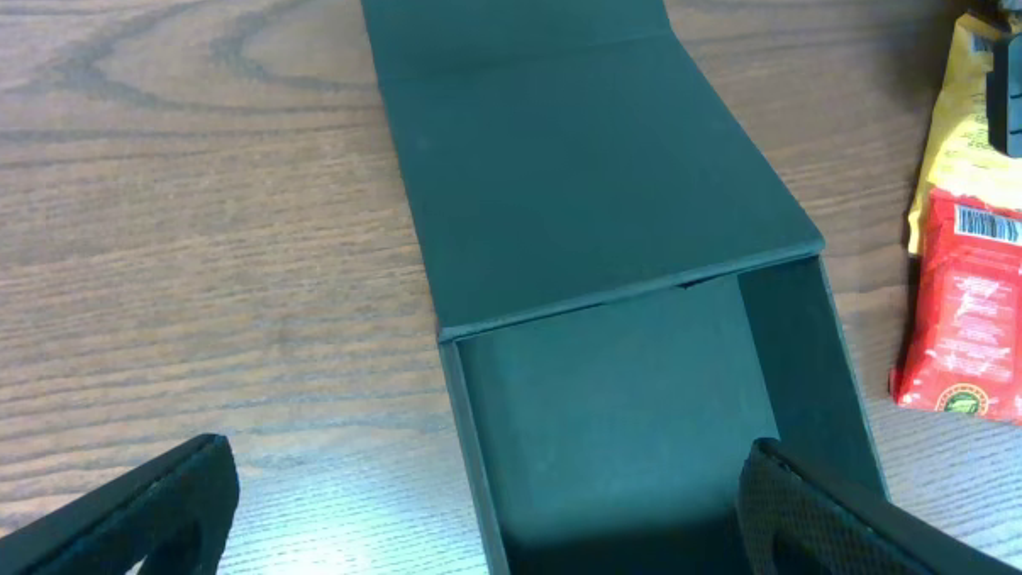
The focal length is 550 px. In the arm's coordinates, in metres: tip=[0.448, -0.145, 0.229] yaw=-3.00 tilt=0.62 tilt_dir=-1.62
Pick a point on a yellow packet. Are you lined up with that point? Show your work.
Yellow packet: at (966, 168)
Where the gripper would land if lowered straight down: (428, 387)
Gap right in the picture ≈ 0.341 m
Gap up in the picture ≈ 0.139 m
Picture right, in the arm's axes = (cos(yaw), sin(yaw)) = (cos(-3.00), sin(-3.00)) = (-0.990, -0.141)
Picture up, in the arm's axes = (-sin(yaw), cos(yaw)) = (0.141, -0.990)
Move = gap right * picture right + gap up * picture up = 0.341 * (-0.990, -0.141) + 0.139 * (0.141, -0.990) = (-0.318, -0.186) m
New position = tip + move = (0.448, -0.145) + (-0.318, -0.186) = (0.130, -0.331) m
Length of the move = sqrt((-0.318)^2 + (-0.186)^2) = 0.368 m
Lined up (within 0.02 m)? 0.368 >= 0.02, so no
